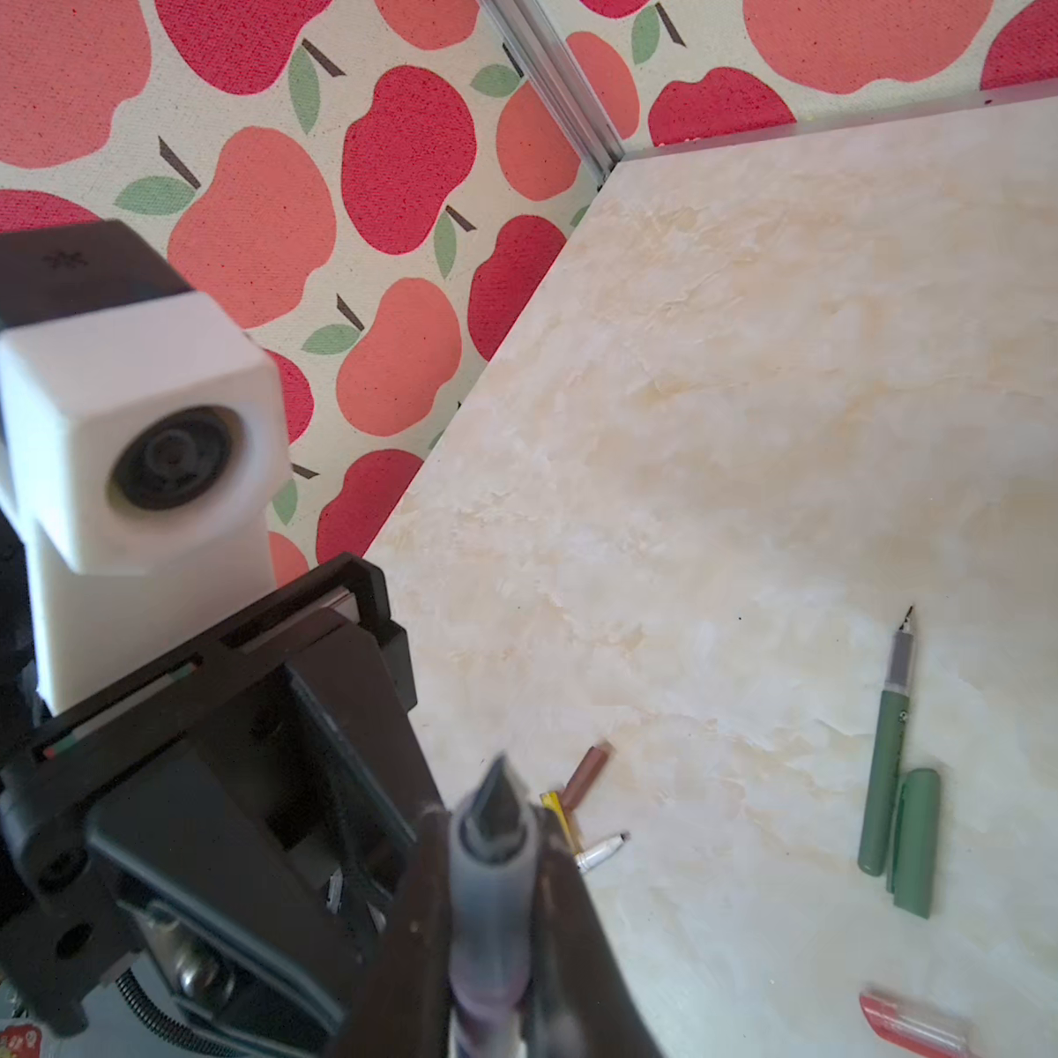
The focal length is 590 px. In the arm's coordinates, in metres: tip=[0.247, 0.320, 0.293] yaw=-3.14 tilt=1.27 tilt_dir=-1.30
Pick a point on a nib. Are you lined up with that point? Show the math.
Nib: pixel (493, 828)
Where the gripper would land if lowered vertically: (894, 960)
Offset right in the picture ≈ 0.022 m, after correcting for the viewing angle (in raw pixels, the point is left of the landing spot)
Offset up in the picture ≈ -0.006 m, after correcting for the viewing angle (in raw pixels, the point is above the landing spot)
Picture right, in the arm's axes = (cos(yaw), sin(yaw)) = (cos(-3.14), sin(-3.14)) = (-1.000, -0.002)
Picture up, in the arm's axes = (-sin(yaw), cos(yaw)) = (0.002, -1.000)
Move = offset right · picture right + offset up · picture up = 0.022 · (-1.000, -0.002) + (-0.006) · (0.002, -1.000) = (-0.022, 0.006) m
New position = tip + move = (0.247, 0.320) + (-0.022, 0.006) = (0.225, 0.326) m
Distance to move = √((-0.022)² + 0.006²) = 0.023 m
Lined up (within 0.02 m)? 0.023 ≥ 0.02, so no
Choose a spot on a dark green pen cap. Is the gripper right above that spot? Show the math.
Dark green pen cap: pixel (922, 787)
Where the gripper would land if lowered vertically: (894, 960)
Offset right in the picture ≈ 0.038 m
Offset up in the picture ≈ 0.057 m
Picture right, in the arm's axes = (cos(yaw), sin(yaw)) = (cos(-3.14), sin(-3.14)) = (-1.000, -0.002)
Picture up, in the arm's axes = (-sin(yaw), cos(yaw)) = (0.002, -1.000)
Move = offset right · picture right + offset up · picture up = 0.038 · (-1.000, -0.002) + 0.057 · (0.002, -1.000) = (-0.038, -0.057) m
New position = tip + move = (0.247, 0.320) + (-0.038, -0.057) = (0.209, 0.263) m
Distance to move = √((-0.038)² + (-0.057)²) = 0.069 m
Lined up (within 0.02 m)? 0.069 ≥ 0.02, so no
